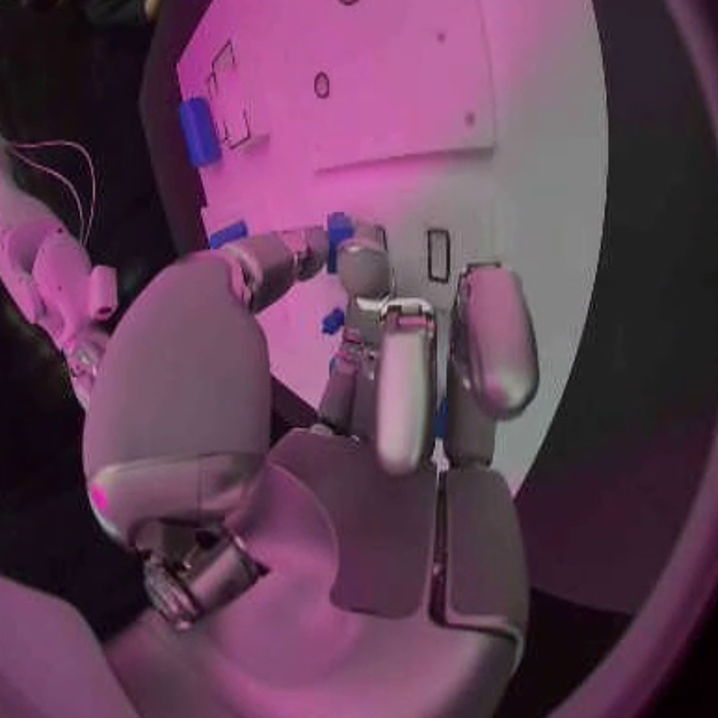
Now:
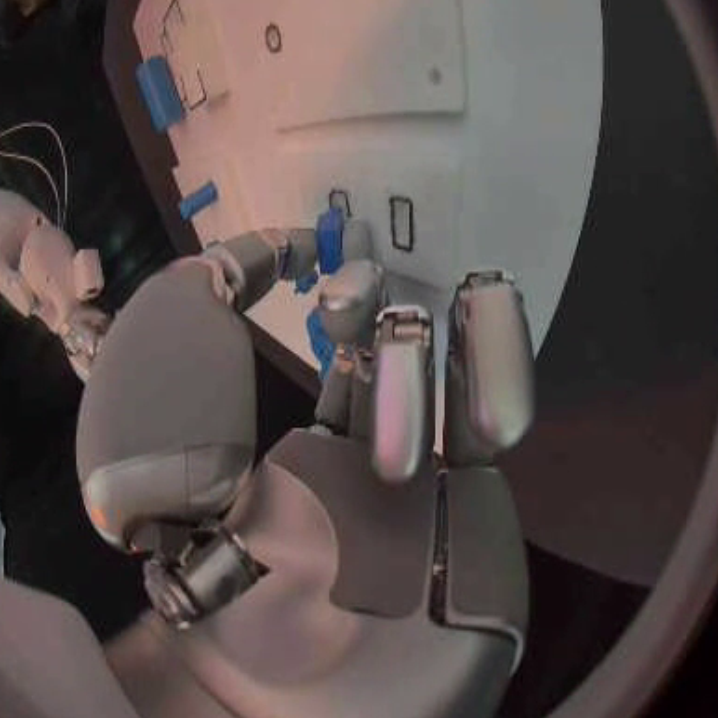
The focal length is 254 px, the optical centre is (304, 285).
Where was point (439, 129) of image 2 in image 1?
[472, 166]
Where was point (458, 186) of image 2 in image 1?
[489, 217]
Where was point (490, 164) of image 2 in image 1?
[516, 195]
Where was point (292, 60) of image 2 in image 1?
[339, 105]
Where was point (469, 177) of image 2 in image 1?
[499, 208]
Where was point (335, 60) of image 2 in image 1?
[380, 105]
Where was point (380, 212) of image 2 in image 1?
[416, 247]
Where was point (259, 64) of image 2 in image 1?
[306, 108]
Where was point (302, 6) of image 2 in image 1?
[351, 56]
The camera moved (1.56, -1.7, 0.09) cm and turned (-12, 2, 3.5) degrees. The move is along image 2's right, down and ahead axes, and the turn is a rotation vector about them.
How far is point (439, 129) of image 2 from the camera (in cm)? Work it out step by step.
Match in image 1: (472, 166)
Lens distortion: too large to triangulate
Estimated depth ≈ 8.6 cm
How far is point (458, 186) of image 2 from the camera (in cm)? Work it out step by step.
Match in image 1: (489, 217)
Lens distortion: too large to triangulate
Estimated depth ≈ 9.1 cm
